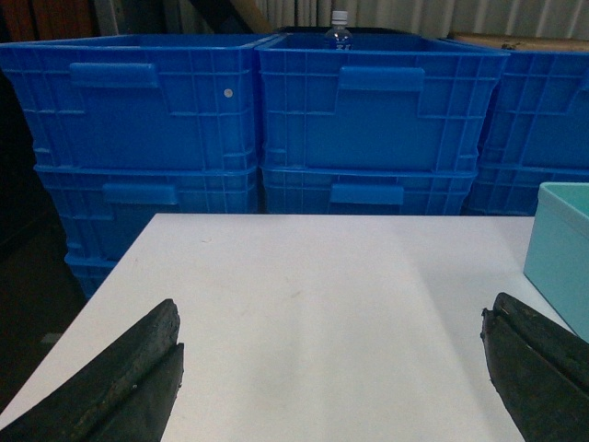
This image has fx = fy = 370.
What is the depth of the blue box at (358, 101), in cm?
49.3
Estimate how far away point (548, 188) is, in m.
0.374
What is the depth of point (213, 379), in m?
0.292
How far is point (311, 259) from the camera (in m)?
0.441
